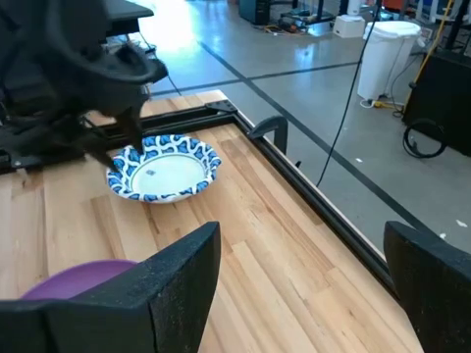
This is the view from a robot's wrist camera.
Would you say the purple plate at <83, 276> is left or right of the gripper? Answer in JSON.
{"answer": "left"}
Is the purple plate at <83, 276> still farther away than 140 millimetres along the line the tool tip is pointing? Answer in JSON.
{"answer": true}
